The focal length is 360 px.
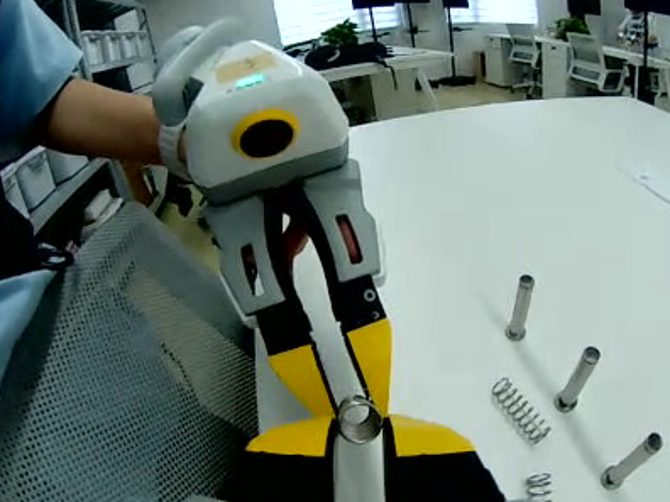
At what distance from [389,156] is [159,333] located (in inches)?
18.68

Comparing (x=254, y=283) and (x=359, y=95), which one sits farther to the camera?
(x=359, y=95)

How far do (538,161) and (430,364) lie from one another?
425mm

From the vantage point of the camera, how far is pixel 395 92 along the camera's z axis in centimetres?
259.8

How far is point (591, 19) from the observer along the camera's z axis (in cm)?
338.5

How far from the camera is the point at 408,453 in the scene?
0.261ft

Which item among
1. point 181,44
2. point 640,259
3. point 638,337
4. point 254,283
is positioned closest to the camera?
point 181,44

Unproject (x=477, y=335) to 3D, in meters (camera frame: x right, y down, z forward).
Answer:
(0.116, 0.070, 0.270)

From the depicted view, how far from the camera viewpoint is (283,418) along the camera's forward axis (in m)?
0.24

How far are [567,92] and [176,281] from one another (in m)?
3.80

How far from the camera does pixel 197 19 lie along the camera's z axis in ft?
11.18

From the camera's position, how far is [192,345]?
0.979 feet

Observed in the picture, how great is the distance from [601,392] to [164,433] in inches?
12.57

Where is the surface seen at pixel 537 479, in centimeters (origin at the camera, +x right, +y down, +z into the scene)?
(12.1, 14.2, 16.0)

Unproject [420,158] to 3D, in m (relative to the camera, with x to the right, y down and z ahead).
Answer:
(0.143, -0.158, 0.579)

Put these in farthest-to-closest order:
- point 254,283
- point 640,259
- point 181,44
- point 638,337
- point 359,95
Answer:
point 359,95
point 640,259
point 638,337
point 254,283
point 181,44

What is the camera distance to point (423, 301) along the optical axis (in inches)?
12.37

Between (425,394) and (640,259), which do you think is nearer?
(425,394)

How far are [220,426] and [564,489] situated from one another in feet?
0.87

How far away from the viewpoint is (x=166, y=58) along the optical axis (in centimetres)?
13.2

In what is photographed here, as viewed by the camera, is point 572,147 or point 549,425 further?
point 572,147

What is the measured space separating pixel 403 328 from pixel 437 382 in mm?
62

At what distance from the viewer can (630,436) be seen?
0.517ft
